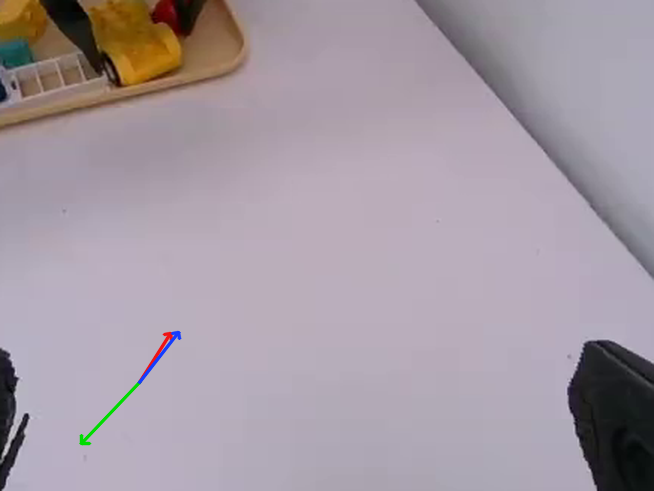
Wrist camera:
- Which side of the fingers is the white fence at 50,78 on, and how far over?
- Something like 7.5 inches to the left.
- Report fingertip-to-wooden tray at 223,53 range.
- Approximately 17.0 inches.
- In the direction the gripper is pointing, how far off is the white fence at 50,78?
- Looks like 14.4 inches.
